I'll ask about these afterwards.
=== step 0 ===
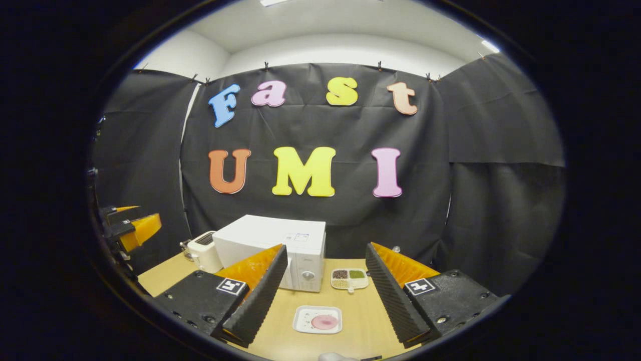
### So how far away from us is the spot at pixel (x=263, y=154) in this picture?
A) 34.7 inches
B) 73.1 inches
A

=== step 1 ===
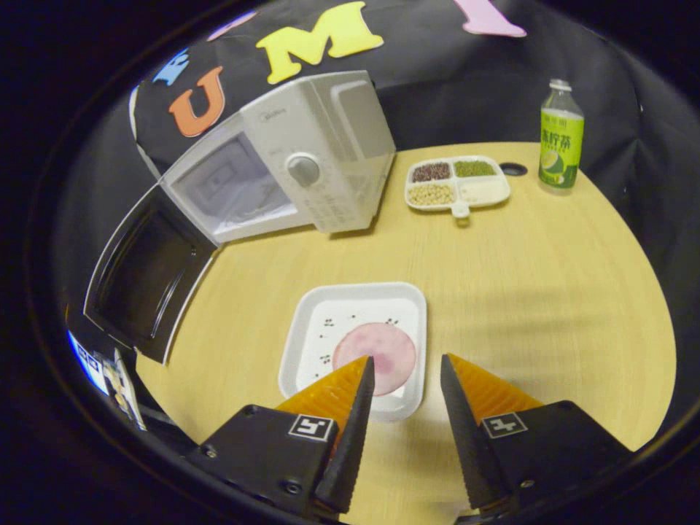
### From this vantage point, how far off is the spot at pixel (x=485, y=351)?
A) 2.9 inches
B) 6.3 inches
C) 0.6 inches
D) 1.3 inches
B

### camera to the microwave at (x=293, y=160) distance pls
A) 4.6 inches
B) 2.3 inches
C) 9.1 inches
C

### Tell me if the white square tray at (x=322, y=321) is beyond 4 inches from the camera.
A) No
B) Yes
B

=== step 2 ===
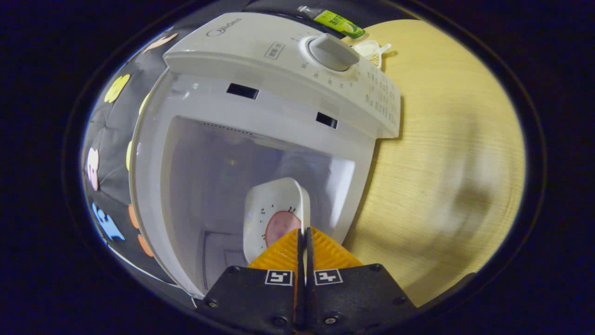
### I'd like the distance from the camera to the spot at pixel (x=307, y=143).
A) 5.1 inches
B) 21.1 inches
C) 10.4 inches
A

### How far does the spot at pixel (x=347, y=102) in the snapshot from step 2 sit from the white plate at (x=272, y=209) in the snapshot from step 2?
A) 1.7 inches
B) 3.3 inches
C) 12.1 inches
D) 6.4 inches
D

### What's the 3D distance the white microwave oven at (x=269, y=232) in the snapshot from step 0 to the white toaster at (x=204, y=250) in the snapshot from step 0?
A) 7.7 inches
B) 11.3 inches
B

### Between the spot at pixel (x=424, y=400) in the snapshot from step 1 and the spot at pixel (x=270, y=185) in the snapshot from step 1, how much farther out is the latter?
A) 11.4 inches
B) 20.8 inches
A

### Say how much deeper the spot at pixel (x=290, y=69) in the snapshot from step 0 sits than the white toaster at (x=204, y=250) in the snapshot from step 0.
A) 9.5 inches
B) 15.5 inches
B

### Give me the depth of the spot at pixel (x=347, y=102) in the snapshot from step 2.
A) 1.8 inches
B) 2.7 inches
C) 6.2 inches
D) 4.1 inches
D

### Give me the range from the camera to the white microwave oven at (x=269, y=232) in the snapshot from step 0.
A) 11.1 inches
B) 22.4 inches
B

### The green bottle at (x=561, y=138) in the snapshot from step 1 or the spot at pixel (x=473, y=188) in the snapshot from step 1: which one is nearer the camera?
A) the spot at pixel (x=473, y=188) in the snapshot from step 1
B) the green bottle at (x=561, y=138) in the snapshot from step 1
B

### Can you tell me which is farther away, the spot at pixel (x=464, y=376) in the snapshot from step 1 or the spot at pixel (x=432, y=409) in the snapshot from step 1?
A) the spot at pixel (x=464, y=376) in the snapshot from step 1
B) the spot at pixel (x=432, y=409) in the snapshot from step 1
B

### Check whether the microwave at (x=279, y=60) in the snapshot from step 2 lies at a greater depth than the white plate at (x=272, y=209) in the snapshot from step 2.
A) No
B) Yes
A

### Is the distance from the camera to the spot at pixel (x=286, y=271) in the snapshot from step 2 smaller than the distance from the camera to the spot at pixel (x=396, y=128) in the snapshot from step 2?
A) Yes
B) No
A

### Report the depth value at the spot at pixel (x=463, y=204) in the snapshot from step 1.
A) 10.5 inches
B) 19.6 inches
A

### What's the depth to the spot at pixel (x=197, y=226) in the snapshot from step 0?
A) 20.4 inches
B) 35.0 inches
B

